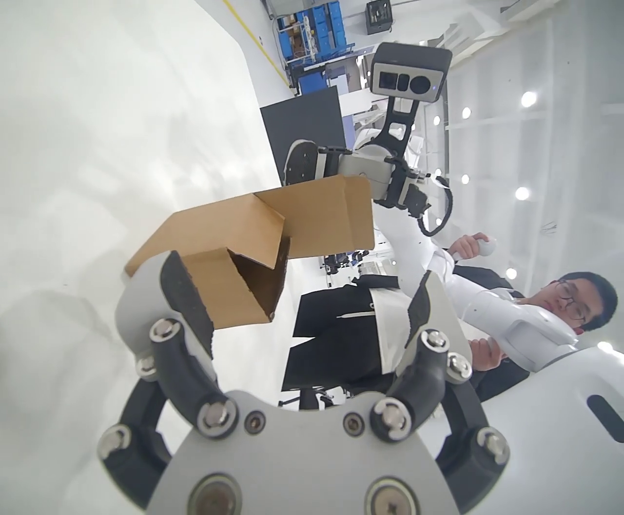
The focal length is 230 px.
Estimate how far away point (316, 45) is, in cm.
540.4
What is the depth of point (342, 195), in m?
0.192
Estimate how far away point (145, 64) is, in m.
0.208
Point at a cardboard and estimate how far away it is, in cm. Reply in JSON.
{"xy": [235, 246], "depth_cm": 15.1}
